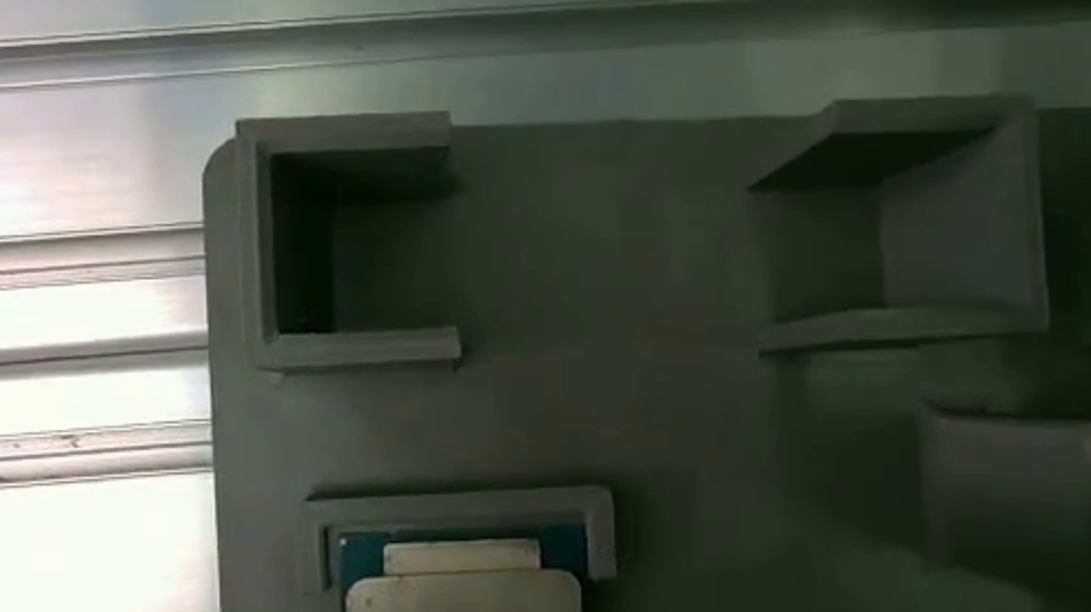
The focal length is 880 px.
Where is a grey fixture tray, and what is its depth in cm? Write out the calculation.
Position in the image: (896, 205)
Endpoints: (761, 230), (1037, 213)
Size in the image = sqrt((1037 - 761)^2 + (230 - 213)^2) = 277 px
True size: about 4.9 cm
Depth = focal length * true size / size in the image = 880 * 4.9 / 277 = 15.6 cm
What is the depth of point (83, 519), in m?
0.18
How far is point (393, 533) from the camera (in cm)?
16.0
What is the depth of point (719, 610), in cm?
17.4
